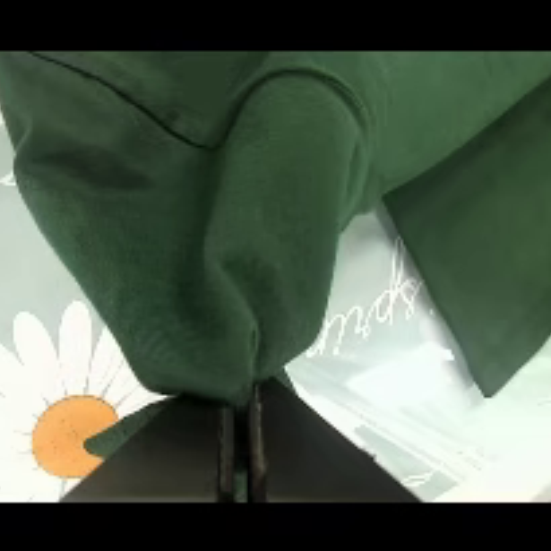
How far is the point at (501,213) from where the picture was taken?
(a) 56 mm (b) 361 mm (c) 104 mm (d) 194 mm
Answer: b
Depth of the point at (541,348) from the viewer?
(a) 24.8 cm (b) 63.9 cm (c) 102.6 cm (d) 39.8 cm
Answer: d
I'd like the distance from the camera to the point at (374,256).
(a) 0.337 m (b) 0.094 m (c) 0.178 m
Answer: a
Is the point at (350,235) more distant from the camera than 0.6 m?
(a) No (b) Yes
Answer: a
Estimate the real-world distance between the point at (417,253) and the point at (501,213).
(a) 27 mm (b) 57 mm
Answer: b
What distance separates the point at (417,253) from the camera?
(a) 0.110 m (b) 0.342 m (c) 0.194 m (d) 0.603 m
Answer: b
